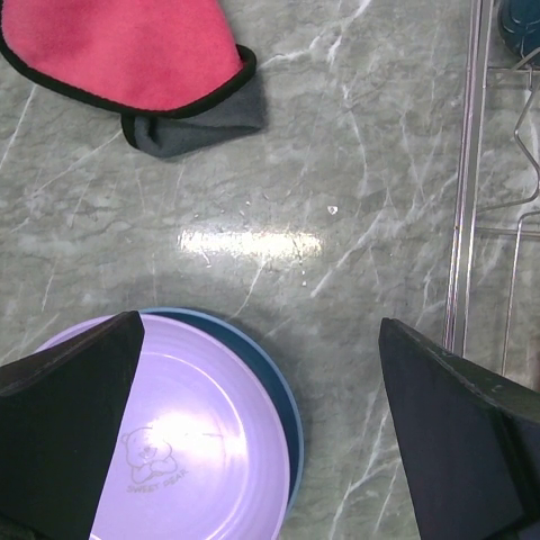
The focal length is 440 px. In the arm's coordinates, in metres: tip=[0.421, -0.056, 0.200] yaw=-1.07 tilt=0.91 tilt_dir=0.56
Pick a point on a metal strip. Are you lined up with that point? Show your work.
Metal strip: pixel (475, 90)
Where the gripper would land if lowered straight down: (290, 303)
Offset right in the picture ≈ 0.134 m
Offset up in the picture ≈ 0.157 m
Picture right, in the arm's axes = (cos(yaw), sin(yaw)) = (cos(-1.07), sin(-1.07)) = (0.480, -0.877)
Picture up, in the arm's axes = (-sin(yaw), cos(yaw)) = (0.877, 0.480)
Move = offset right * picture right + offset up * picture up = 0.134 * (0.480, -0.877) + 0.157 * (0.877, 0.480) = (0.202, -0.042) m
Target = tip + move = (0.421, -0.056) + (0.202, -0.042) = (0.623, -0.098) m
Distance to move = sqrt(0.202^2 + (-0.042)^2) = 0.206 m
Lined up (within 0.02 m)? 0.206 >= 0.02, so no
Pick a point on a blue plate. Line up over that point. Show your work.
Blue plate: pixel (270, 374)
Where the gripper would land if lowered straight down: (290, 303)
Offset right in the picture ≈ -0.012 m
Offset up in the picture ≈ -0.048 m
Picture right, in the arm's axes = (cos(yaw), sin(yaw)) = (cos(-1.07), sin(-1.07)) = (0.480, -0.877)
Picture up, in the arm's axes = (-sin(yaw), cos(yaw)) = (0.877, 0.480)
Move = offset right * picture right + offset up * picture up = -0.012 * (0.480, -0.877) + (-0.048) * (0.877, 0.480) = (-0.048, -0.013) m
Target = tip + move = (0.421, -0.056) + (-0.048, -0.013) = (0.373, -0.069) m
Distance to move = sqrt((-0.048)^2 + (-0.013)^2) = 0.050 m
Lined up before moving (within 0.02 m)? 0.050 >= 0.02, so no
